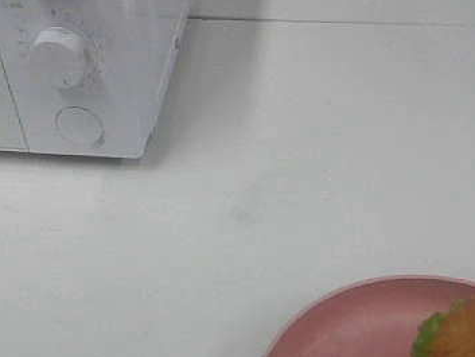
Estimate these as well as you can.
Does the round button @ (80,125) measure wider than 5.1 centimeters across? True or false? false
